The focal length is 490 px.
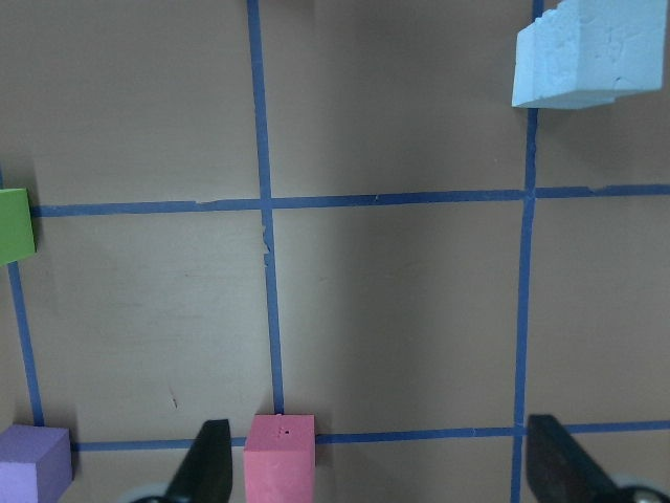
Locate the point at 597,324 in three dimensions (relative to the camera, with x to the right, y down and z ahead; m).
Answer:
(0.249, 0.068, 0.465)

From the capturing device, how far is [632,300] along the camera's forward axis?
46.1 centimetres

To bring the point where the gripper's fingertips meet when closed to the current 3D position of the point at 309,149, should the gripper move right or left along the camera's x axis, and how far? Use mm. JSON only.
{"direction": "left", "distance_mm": 38}

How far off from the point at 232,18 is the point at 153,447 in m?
0.41

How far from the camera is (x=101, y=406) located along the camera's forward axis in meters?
0.48

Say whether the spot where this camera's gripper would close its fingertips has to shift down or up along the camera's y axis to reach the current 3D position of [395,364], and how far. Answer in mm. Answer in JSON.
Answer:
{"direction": "down", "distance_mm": 50}

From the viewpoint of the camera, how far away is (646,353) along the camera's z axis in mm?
472

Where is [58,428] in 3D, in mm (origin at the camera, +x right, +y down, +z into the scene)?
(-278, 173, 481)

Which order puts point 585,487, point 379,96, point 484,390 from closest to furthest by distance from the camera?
point 585,487, point 379,96, point 484,390

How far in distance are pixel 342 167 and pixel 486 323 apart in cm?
20.1

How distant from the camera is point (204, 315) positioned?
0.46 m

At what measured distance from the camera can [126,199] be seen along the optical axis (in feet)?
1.43

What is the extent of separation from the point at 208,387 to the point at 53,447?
0.499 ft

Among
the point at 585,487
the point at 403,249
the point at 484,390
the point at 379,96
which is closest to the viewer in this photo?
the point at 585,487

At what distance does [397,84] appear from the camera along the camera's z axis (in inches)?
16.51

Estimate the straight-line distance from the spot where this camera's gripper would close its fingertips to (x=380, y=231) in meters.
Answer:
0.30

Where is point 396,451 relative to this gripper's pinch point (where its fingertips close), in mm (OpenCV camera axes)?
(46, 142, 329)

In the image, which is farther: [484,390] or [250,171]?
[484,390]

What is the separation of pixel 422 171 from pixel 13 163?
36.4 centimetres

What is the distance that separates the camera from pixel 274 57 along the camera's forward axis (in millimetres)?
413

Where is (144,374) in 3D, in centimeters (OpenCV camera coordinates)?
(-18.7, 11.7, 47.1)

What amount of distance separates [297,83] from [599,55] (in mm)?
230

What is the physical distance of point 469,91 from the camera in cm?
42.2

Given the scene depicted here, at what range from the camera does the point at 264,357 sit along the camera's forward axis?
1.536 ft

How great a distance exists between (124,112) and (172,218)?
9.9cm

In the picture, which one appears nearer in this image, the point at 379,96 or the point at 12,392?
the point at 379,96

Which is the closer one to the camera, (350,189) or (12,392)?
(350,189)
